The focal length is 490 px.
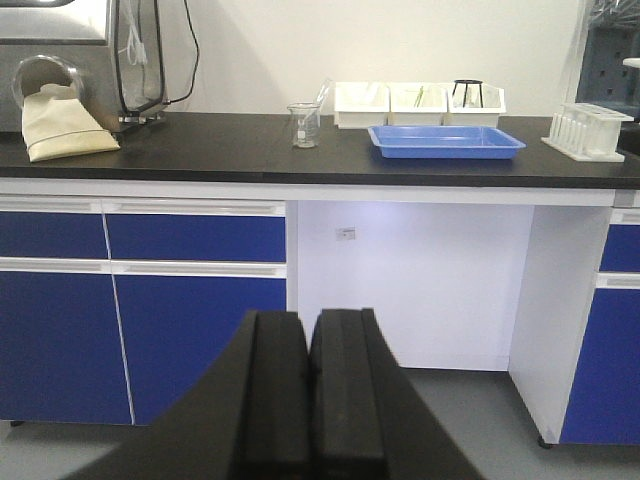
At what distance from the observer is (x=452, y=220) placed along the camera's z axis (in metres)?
1.397

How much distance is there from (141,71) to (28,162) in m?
0.498

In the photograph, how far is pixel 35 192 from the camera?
3.399ft

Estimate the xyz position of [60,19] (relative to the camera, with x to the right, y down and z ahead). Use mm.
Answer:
(-542, -440, 1091)

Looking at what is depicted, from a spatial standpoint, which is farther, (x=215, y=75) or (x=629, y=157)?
(x=215, y=75)

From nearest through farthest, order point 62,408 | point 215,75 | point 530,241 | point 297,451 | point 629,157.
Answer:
point 297,451
point 629,157
point 62,408
point 530,241
point 215,75

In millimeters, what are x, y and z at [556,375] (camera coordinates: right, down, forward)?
(610, 382, 1226)

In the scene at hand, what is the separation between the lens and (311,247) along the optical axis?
57.12 inches

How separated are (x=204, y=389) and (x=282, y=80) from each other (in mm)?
1644

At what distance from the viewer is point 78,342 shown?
1.170m

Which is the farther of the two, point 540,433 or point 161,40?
point 161,40

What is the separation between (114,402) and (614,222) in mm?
1199

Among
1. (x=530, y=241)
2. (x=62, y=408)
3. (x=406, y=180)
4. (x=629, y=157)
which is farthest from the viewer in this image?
(x=530, y=241)

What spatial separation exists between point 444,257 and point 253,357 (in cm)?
140.4

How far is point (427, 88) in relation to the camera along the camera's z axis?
4.948 ft

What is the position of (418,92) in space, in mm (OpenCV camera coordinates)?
(319, -370, 1436)

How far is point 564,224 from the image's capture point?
3.903 feet

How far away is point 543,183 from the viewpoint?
3.181 feet

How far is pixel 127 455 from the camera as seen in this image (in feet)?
0.210

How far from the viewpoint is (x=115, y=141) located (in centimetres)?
114.0

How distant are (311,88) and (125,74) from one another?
0.605m

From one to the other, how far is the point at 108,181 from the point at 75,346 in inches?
16.87
